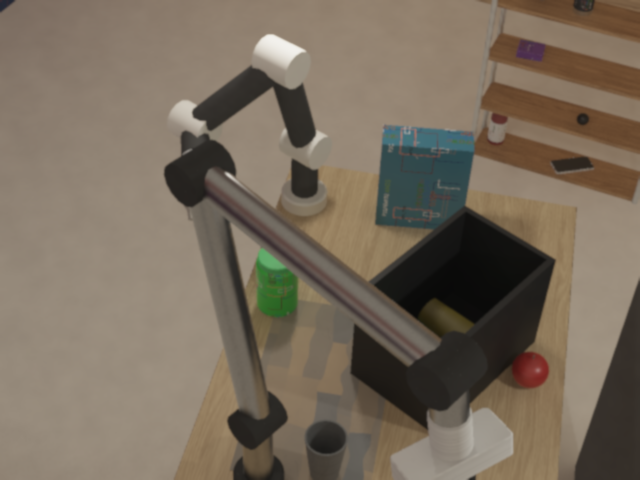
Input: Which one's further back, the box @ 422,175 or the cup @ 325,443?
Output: The box
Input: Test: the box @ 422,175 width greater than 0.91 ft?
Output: No
